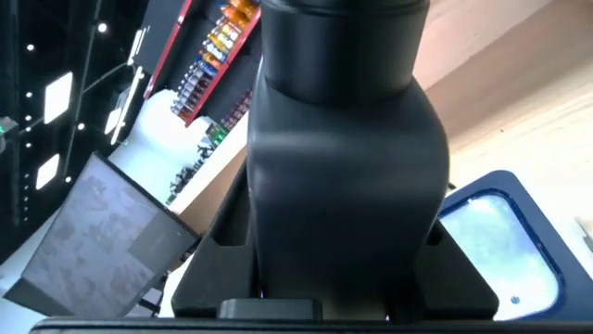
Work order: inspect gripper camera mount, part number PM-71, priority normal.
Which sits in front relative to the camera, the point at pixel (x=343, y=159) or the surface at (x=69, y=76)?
Closer: the point at pixel (x=343, y=159)
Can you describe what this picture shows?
A tilted indoor view with a large black object in the center, a blue-rimmed tray on a light wood surface at right, and shelves of colorful bottles and bright ceiling lights at left.
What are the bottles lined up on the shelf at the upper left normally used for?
They are normally used for holding drinks or other liquids.
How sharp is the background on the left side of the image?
Somewhat soft and blurry
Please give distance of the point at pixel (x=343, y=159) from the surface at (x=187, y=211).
I'd say 65.6 cm.
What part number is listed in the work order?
PM-71
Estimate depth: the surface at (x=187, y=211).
65.5 cm.
